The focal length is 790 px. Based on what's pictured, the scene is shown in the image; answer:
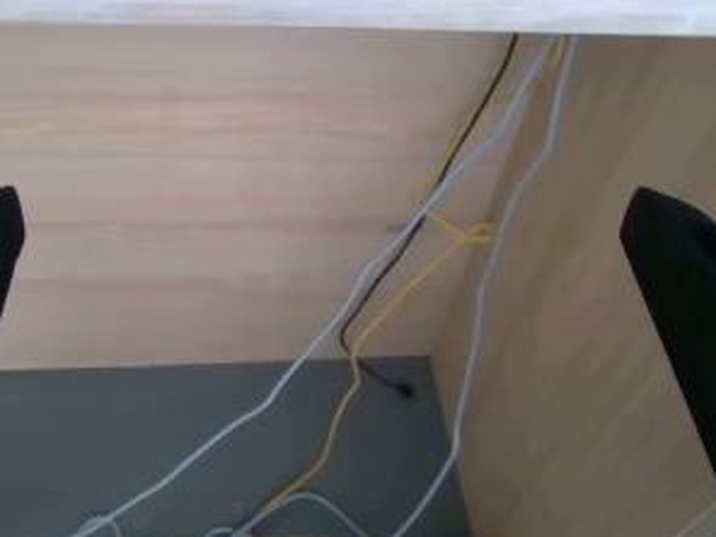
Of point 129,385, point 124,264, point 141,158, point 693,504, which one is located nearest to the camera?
point 693,504

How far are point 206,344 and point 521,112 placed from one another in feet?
1.836

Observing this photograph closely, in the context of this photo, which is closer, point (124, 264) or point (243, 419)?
point (124, 264)

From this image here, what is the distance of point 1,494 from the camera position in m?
1.026

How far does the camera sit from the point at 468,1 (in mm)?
258

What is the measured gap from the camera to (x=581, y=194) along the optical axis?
81.6cm

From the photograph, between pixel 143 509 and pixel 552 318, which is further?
pixel 143 509

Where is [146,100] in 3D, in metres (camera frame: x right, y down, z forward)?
(-0.227, -0.175, 0.822)

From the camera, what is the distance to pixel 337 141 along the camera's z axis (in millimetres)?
910

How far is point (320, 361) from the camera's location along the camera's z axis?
3.985 feet

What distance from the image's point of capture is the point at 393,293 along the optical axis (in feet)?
3.661

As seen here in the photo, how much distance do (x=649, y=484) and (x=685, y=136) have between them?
0.301 meters

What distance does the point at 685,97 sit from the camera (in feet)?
2.193

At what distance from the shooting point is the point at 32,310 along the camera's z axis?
1046 millimetres

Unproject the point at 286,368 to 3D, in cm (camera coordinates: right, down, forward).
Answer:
(-11.5, 15.2, 120.5)

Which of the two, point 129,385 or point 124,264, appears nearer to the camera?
point 124,264

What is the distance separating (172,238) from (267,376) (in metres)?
0.298

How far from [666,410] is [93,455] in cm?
73.5

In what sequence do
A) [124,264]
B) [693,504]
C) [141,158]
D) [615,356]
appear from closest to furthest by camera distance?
[693,504]
[615,356]
[141,158]
[124,264]

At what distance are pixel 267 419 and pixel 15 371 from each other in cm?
37.3

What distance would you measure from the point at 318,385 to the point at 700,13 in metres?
0.967

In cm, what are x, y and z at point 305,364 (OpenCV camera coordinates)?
(-8.6, 14.5, 120.9)

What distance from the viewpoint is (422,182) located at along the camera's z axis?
0.979 metres
